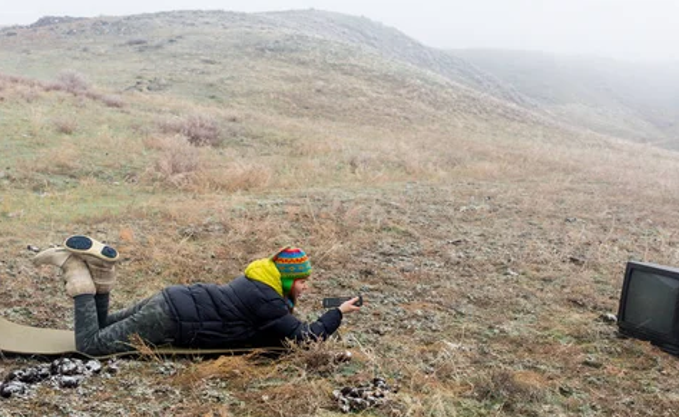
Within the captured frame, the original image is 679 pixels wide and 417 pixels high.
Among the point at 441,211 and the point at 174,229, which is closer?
the point at 174,229

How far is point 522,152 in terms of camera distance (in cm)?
1932

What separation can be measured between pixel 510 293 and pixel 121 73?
2416 centimetres

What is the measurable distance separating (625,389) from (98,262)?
4096mm

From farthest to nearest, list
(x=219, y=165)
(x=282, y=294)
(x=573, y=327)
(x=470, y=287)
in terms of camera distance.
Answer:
(x=219, y=165), (x=470, y=287), (x=573, y=327), (x=282, y=294)

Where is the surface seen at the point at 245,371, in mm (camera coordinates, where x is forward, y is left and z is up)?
(3991, 648, -1131)

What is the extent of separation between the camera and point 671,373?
4.68 m

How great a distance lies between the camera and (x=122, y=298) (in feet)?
18.2

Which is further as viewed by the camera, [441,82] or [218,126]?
[441,82]

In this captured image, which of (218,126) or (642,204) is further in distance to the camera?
(218,126)

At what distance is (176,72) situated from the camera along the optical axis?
27.3 metres

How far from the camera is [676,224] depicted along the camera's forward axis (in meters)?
10.7

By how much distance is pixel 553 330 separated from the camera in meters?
5.53

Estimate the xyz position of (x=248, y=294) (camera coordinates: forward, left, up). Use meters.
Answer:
(4.24, 0.66, -0.63)

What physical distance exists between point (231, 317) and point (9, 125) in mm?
10929

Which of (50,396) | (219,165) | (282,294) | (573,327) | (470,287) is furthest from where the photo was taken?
(219,165)

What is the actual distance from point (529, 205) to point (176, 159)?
6.94 meters

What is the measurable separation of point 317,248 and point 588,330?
3.38 metres

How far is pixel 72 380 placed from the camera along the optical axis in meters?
3.63

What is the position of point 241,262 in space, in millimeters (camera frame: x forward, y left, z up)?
(6819, 1153, -643)

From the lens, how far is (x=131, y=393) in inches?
143

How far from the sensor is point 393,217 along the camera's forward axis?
30.7 feet

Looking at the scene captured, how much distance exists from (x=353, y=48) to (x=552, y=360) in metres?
37.3
